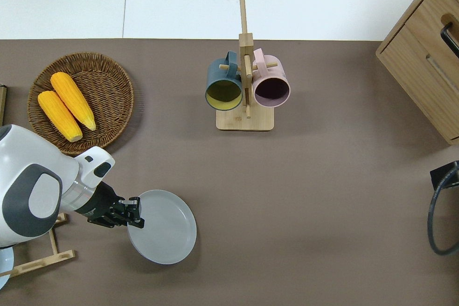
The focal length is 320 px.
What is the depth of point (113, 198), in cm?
65.3
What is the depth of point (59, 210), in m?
0.507
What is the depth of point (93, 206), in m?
0.620
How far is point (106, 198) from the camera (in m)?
0.636
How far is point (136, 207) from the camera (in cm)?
67.8
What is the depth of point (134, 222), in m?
0.735
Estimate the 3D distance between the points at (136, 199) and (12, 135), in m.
0.257
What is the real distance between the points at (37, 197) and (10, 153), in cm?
7.6
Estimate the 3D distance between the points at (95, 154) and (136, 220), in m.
0.191
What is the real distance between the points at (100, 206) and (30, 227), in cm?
16.5
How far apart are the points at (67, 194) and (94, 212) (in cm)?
7.9
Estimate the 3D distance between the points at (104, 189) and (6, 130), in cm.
19.9
